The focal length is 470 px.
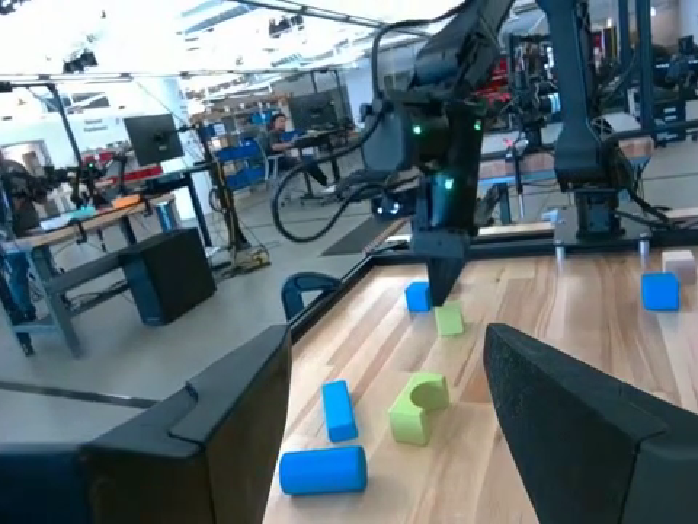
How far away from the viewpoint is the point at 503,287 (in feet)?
2.10

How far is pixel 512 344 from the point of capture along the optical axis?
0.303ft

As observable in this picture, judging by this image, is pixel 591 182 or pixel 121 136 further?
pixel 121 136

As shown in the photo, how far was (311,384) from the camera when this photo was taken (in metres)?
0.51

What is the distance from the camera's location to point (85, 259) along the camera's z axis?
12.664ft

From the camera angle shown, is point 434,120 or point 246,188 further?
point 246,188

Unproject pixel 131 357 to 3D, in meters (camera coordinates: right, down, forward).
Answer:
(-1.429, 0.627, 3.084)

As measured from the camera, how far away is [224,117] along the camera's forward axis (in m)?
5.35

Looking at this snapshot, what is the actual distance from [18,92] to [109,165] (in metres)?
1.08

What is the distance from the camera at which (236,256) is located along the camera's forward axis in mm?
4644

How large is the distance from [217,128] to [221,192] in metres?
0.93

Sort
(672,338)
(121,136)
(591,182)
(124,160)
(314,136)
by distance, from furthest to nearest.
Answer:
1. (314,136)
2. (121,136)
3. (124,160)
4. (591,182)
5. (672,338)

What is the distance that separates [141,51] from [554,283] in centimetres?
566.3

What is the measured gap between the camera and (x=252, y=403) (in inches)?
2.91

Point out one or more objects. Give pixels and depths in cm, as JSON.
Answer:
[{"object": "green cube", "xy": [450, 319], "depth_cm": 54.4}, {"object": "blue cube", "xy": [418, 297], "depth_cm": 62.5}]

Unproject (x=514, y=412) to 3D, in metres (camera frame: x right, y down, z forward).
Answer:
(0.032, 0.029, 0.091)

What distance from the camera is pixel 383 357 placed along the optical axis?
1.748 ft

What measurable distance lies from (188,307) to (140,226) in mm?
1115
